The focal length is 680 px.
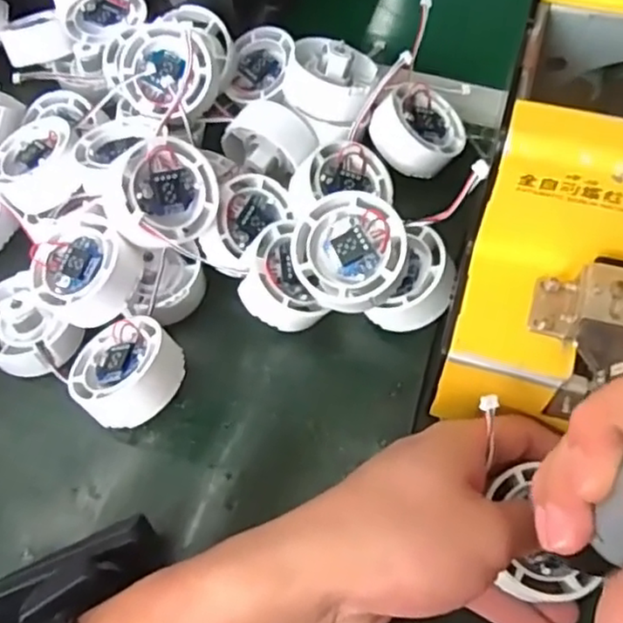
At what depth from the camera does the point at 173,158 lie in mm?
340

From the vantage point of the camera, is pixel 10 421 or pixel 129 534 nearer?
pixel 129 534

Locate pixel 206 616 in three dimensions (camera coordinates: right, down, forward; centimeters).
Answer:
(-3.5, 10.1, 22.5)

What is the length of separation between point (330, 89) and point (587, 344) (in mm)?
209

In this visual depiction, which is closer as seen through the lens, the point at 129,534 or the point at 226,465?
the point at 129,534

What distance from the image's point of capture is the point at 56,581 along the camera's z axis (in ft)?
0.89

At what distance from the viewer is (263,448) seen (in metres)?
0.34

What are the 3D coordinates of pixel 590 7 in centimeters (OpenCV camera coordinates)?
(11.4, -12.5, 27.7)

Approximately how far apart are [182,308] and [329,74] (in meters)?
0.16

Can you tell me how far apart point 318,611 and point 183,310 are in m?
0.19

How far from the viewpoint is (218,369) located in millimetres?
358

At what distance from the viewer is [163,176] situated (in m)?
0.34

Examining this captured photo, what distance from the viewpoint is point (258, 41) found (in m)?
0.44

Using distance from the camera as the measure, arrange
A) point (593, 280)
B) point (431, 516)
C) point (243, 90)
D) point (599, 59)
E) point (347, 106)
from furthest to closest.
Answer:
point (243, 90)
point (347, 106)
point (599, 59)
point (593, 280)
point (431, 516)

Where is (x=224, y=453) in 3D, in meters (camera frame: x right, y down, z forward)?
(-0.044, 0.071, 0.340)

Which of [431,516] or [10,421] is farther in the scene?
[10,421]

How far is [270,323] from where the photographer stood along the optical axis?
35.4 centimetres

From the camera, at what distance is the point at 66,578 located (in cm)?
27.0

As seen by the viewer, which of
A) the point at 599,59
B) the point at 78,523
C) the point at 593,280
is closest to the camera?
the point at 593,280

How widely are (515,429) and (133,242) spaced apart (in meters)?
0.21

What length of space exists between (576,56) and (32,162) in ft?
0.94

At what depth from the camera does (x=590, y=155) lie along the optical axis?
24.0cm

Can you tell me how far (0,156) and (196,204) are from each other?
13.4cm
